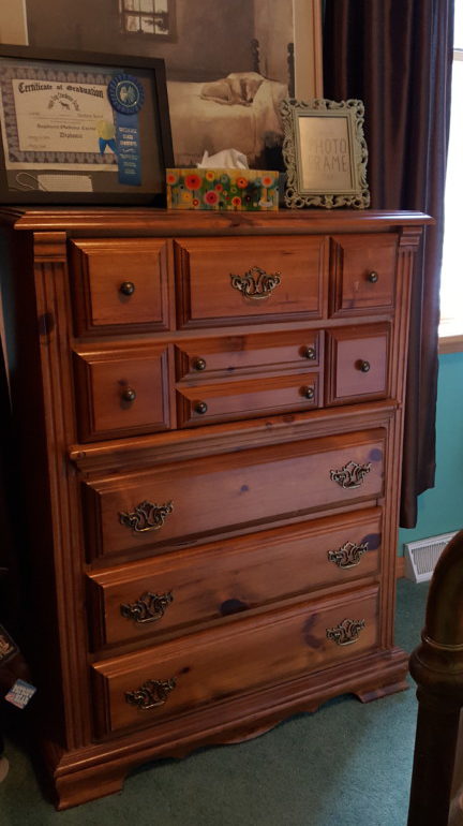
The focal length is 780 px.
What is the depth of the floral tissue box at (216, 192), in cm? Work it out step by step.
Edge pixels: (166, 188), (279, 191)
Real span ≈ 25.8 cm
Span in pixels = sqrt((279 - 166)^2 + (191 - 188)^2) = 113 px
Distance from the camera = focal length * real span / span in pixels = 780 * 25.8 / 113 = 178.1 cm
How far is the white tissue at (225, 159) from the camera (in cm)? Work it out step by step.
Edge pixels: (197, 164), (248, 165)
Real span ≈ 13.3 cm
Span in pixels = sqrt((248 - 197)^2 + (165 - 164)^2) = 51 px
Distance from the camera = focal length * real span / span in pixels = 780 * 13.3 / 51 = 203.4 cm
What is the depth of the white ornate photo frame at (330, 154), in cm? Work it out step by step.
Edge pixels: (325, 99), (325, 209)
Real span ≈ 28.0 cm
Span in pixels = 209 - 99 = 110 px
Distance from the camera = focal length * real span / span in pixels = 780 * 28.0 / 110 = 198.5 cm
